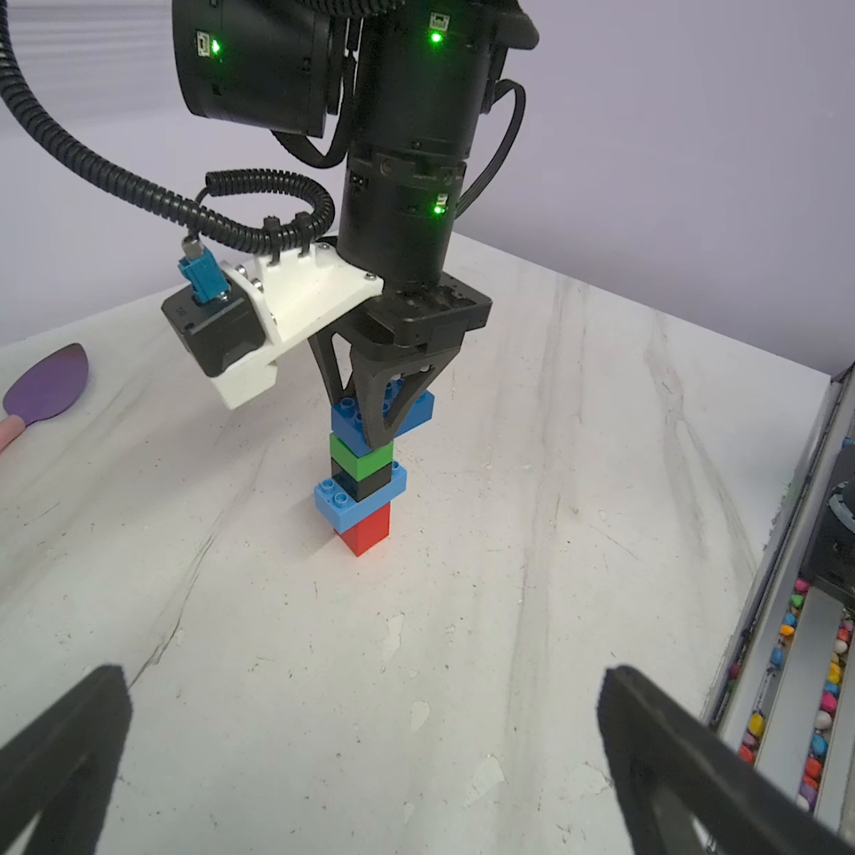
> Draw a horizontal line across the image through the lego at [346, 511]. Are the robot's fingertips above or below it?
below
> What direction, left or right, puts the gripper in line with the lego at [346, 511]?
left
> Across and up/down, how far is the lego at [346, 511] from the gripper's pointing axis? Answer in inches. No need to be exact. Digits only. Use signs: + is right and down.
(-1, 5)
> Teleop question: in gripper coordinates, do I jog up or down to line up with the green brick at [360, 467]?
down
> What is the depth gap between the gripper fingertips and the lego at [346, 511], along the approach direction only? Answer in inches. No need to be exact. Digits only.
8
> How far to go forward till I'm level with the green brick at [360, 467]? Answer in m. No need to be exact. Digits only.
0.20
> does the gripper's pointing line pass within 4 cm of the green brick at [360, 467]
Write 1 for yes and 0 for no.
0
